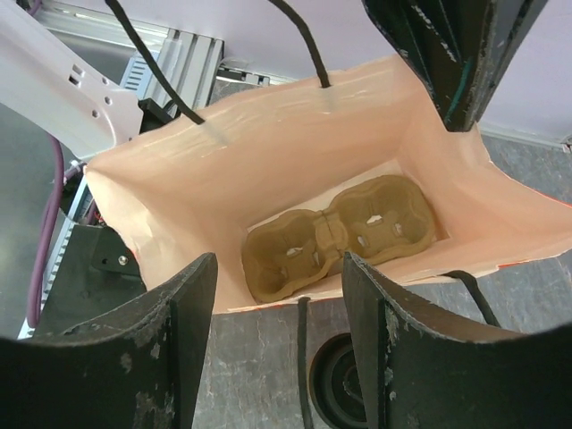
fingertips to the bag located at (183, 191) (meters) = 0.142
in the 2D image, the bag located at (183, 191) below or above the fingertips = above
